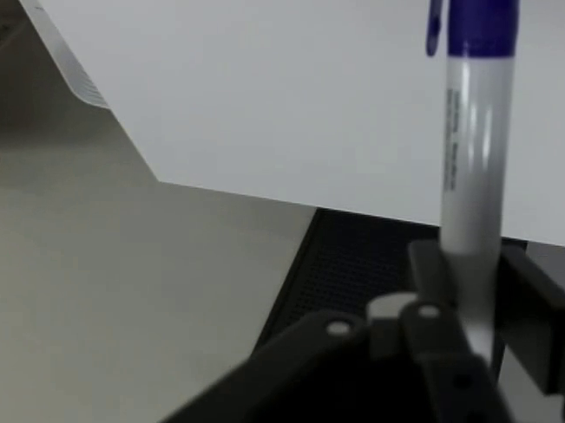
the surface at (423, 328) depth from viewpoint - 12.0 centimeters
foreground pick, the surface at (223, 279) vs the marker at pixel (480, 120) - The marker at pixel (480, 120)
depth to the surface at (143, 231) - 99.2 centimeters
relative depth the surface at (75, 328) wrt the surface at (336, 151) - 38.8 centimeters
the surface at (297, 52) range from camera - 46.8 centimeters
